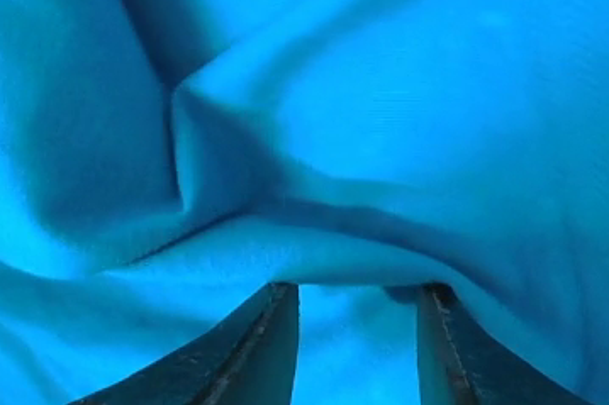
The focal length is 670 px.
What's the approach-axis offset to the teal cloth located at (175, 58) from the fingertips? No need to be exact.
around 4 centimetres
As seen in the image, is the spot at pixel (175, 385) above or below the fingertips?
below
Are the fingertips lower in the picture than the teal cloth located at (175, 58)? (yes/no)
yes
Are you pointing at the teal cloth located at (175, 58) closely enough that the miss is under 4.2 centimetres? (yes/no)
no
